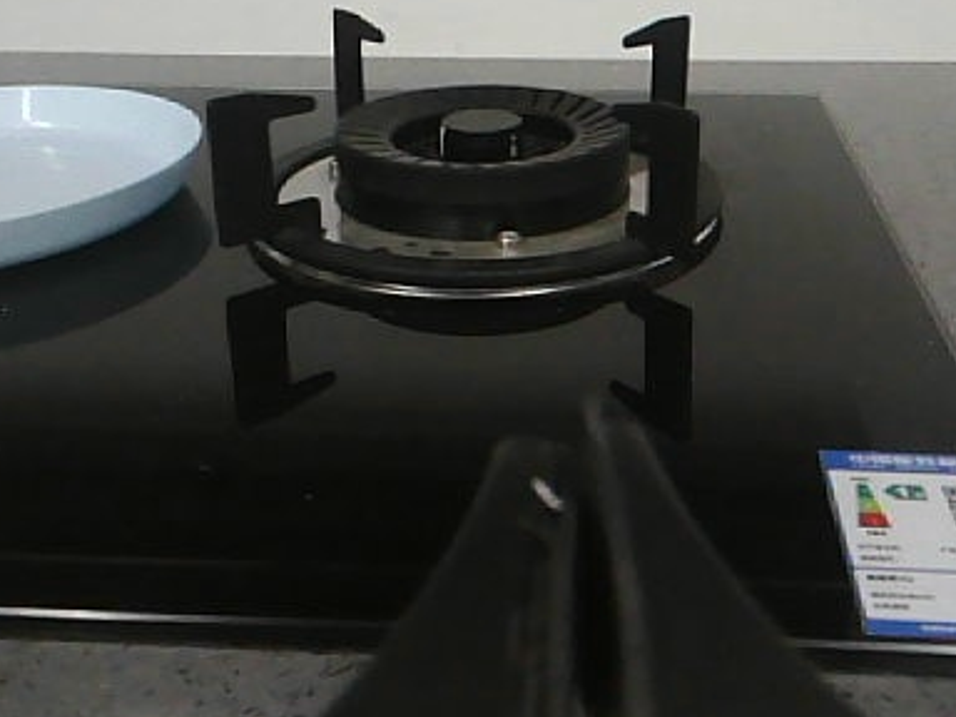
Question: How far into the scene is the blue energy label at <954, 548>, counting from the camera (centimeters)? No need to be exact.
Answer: Somewhere near 26 cm.

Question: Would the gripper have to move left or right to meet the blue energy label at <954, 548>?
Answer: For the blue energy label at <954, 548>, it's right.

